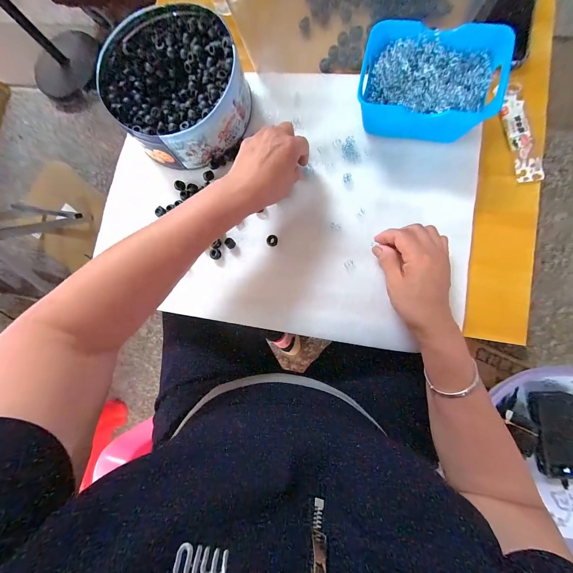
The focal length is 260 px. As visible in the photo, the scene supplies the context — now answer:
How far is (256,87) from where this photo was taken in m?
0.40

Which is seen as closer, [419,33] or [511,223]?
[419,33]

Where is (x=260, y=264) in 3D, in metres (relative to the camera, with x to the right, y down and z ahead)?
(-0.037, -0.032, 0.370)

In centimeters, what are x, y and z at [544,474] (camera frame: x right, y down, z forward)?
(50.8, 36.9, 51.2)

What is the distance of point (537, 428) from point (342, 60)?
0.76 metres

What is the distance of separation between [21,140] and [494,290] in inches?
72.70

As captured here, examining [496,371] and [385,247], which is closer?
[385,247]

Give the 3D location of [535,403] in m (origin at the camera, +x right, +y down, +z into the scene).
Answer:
(0.501, 0.235, 0.523)

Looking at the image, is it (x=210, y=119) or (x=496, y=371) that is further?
(x=496, y=371)

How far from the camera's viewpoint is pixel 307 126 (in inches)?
14.78

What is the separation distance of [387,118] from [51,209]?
1384 mm

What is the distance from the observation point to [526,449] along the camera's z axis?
1.684ft

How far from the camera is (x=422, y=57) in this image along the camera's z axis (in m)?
0.30

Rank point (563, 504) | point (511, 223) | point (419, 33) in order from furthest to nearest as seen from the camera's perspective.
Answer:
point (563, 504), point (511, 223), point (419, 33)

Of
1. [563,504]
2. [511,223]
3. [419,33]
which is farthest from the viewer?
[563,504]

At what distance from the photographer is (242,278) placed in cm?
37.1

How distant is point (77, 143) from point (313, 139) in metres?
1.25

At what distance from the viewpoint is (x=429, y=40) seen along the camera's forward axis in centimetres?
29.8

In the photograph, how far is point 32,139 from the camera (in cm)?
121.3

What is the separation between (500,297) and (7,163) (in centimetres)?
184.6

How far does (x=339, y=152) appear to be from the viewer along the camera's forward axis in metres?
0.36

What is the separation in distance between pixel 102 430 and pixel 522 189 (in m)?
1.16

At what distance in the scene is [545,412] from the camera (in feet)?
1.71
